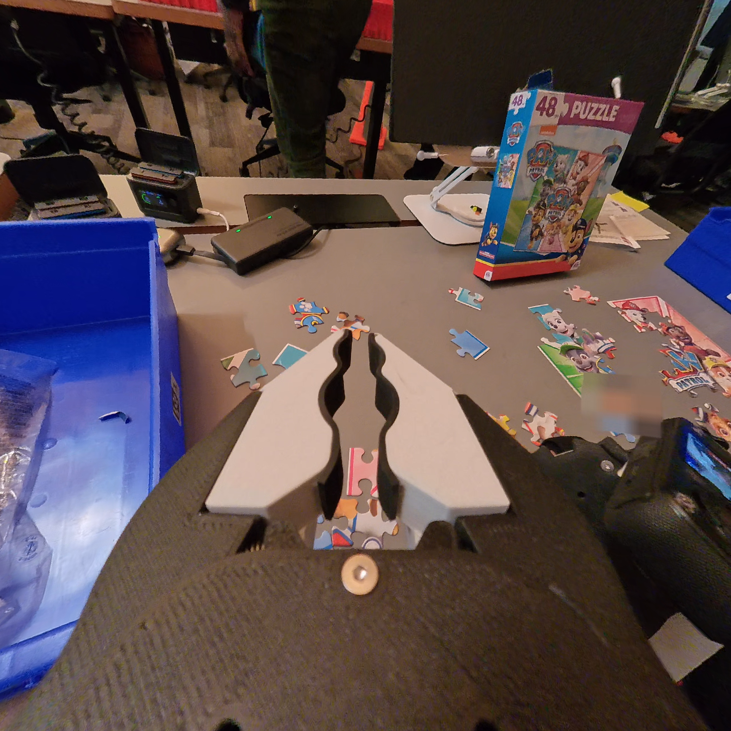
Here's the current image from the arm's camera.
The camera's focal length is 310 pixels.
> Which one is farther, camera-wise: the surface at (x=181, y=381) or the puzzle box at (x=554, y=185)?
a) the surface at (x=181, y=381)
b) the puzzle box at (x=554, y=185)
b
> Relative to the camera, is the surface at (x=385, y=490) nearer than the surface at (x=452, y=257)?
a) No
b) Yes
b
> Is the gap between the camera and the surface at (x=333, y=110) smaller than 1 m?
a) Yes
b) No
b
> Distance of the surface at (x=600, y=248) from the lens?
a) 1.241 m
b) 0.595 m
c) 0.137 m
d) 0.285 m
b
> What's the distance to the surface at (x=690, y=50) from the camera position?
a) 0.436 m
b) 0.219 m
a
